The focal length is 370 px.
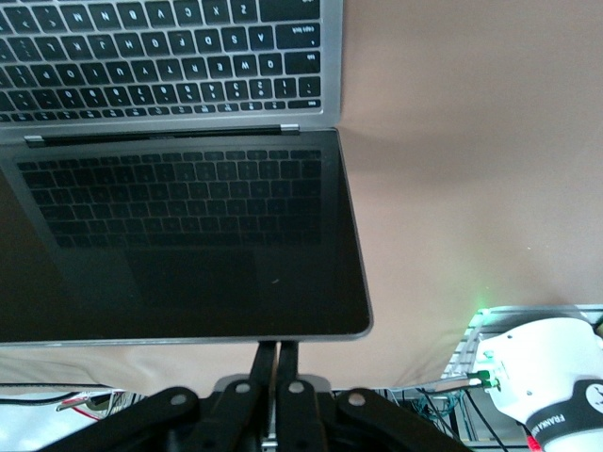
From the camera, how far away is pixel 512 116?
30.8 centimetres

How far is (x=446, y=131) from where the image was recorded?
31.6cm

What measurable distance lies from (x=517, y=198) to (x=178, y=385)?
0.597 m

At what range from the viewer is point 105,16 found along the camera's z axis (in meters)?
0.244

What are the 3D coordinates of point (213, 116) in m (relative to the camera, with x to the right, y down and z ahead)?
(-0.074, -0.091, 0.297)

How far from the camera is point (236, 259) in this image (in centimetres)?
19.0

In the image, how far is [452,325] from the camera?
0.532m

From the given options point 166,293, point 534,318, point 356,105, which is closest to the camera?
point 166,293

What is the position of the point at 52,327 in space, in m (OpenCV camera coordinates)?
(-0.113, 0.045, 0.162)

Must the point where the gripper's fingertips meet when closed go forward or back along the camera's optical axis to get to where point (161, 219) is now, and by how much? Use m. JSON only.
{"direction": "forward", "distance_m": 0.055}

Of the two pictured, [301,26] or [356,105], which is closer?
[301,26]

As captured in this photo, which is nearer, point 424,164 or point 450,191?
point 424,164

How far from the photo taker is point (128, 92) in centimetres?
28.1

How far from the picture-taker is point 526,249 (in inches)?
16.62

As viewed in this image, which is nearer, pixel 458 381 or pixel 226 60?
pixel 226 60

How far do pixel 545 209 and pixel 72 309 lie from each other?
42.5 cm

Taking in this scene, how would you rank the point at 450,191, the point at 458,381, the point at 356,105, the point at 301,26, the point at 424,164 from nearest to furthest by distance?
1. the point at 301,26
2. the point at 356,105
3. the point at 424,164
4. the point at 450,191
5. the point at 458,381

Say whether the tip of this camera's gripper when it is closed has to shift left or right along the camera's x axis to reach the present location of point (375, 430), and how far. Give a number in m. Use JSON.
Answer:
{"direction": "right", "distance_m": 0.030}

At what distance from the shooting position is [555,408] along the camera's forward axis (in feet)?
1.495

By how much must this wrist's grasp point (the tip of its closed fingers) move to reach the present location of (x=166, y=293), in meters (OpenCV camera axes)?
(-0.055, -0.028, 0.011)

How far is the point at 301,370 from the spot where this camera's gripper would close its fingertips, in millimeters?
496

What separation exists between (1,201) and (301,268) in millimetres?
210

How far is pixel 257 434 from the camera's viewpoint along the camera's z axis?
4.75 inches

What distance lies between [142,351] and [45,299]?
1.406ft

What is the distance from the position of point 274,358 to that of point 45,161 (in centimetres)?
25.3

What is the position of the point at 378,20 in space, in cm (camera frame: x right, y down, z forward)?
(5.3, -14.6, 25.5)

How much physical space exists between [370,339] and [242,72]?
42.8cm
